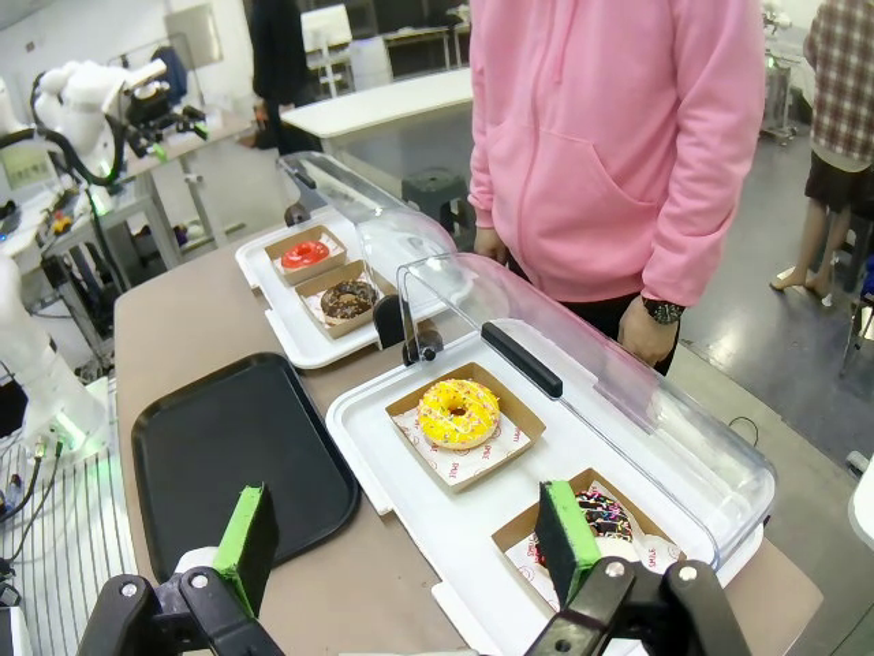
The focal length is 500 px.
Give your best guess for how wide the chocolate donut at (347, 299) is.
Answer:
about 86 millimeters
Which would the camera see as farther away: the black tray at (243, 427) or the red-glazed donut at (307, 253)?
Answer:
the red-glazed donut
